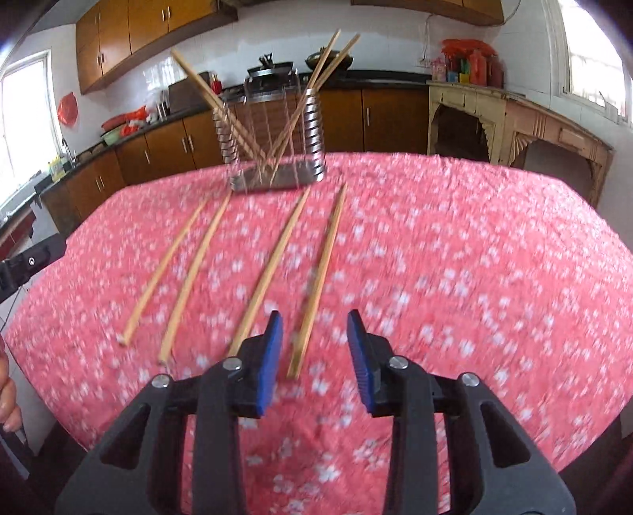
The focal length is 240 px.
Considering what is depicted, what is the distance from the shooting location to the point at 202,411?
0.053 metres

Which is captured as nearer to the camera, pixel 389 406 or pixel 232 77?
pixel 389 406

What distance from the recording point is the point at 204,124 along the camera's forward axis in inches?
49.37

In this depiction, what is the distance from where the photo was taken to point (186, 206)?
330 mm

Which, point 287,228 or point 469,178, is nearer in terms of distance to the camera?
point 287,228

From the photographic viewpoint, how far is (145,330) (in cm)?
16.3

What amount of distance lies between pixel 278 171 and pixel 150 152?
1689 mm

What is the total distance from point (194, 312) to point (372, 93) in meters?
1.414

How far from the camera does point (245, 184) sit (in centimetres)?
32.4

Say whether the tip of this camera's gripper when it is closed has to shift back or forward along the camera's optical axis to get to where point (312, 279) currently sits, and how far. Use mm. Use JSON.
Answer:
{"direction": "forward", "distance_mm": 65}

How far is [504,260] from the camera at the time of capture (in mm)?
187

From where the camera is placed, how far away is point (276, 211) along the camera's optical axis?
0.928 feet

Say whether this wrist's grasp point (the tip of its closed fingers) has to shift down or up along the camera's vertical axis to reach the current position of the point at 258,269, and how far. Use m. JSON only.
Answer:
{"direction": "up", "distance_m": 0.027}

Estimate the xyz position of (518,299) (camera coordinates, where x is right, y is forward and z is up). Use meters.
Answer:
(0.172, 0.151, -0.035)

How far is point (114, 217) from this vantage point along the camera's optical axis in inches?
14.19

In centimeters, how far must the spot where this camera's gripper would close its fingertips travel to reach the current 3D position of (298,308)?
4.6

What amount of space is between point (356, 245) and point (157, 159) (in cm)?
182.4

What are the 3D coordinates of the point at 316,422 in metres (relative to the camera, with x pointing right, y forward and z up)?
(0.000, 0.112, -0.090)

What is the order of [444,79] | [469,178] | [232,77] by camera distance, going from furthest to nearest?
[232,77] → [444,79] → [469,178]

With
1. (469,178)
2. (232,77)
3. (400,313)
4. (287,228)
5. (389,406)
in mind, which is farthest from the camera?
(232,77)

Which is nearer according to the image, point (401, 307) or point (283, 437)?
point (283, 437)

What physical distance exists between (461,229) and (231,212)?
0.901 feet

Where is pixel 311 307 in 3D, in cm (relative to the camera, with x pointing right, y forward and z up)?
(-0.3, 17.1, -3.4)

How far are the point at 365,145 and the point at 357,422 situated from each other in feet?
4.834

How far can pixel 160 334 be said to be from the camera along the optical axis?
0.528 ft

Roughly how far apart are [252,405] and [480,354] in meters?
0.147

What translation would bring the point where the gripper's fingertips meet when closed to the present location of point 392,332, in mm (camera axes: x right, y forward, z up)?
(50, 22, -13)
